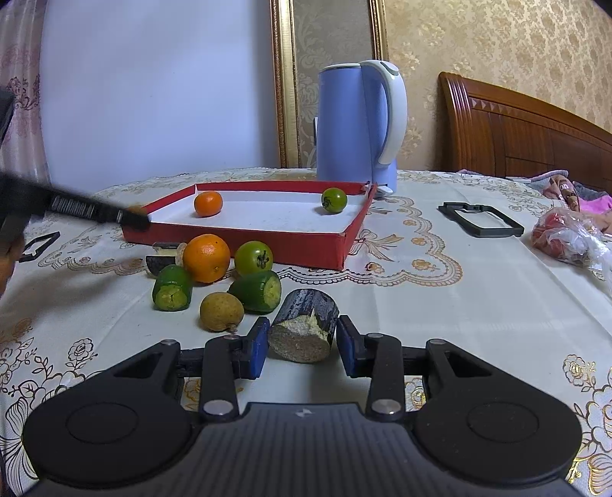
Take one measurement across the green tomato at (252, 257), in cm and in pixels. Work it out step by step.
Physical size ≈ 3.4 cm
Opposite edges: (234, 261), (272, 253)
Size in pixels = √((272 − 234)² + (261 − 253)²) = 39 px
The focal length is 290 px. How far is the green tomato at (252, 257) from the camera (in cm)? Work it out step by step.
Distance from the camera = focal length × physical size / size in pixels = 290 × 3.4 / 39 = 25.3 cm
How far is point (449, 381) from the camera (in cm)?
6.1
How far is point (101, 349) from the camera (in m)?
0.168
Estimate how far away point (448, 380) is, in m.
0.062
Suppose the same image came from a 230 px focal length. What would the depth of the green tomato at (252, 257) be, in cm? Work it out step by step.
Distance from the camera = focal length × physical size / size in pixels = 230 × 3.4 / 39 = 20.1 cm
